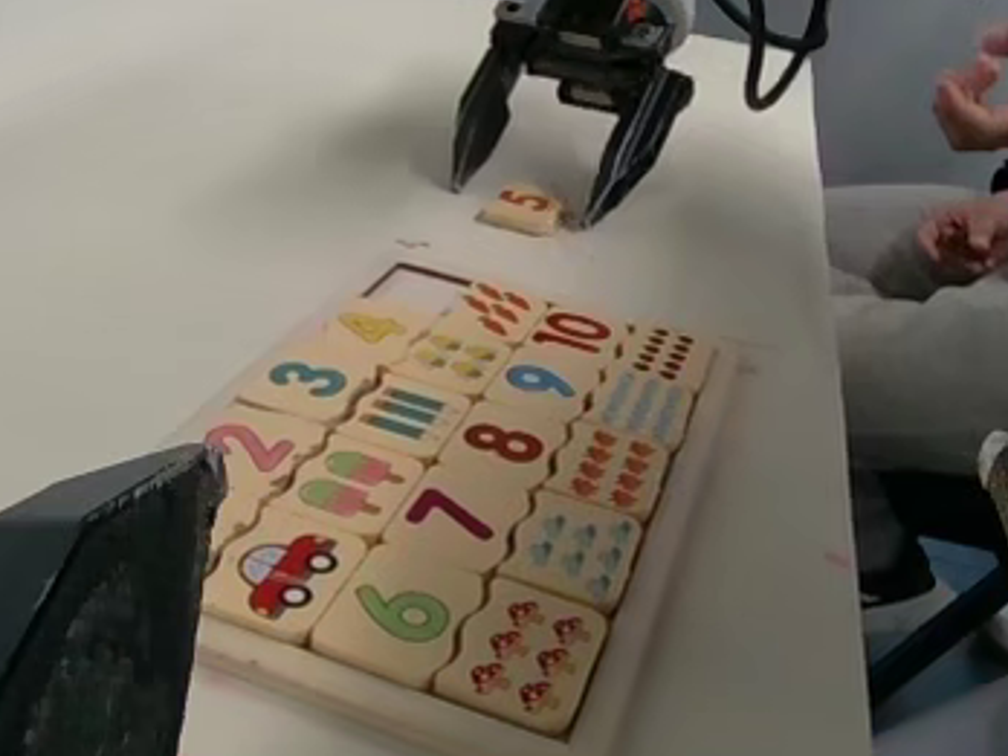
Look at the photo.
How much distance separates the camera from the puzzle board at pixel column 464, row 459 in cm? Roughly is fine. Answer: 30 cm
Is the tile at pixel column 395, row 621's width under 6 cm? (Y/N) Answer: Y
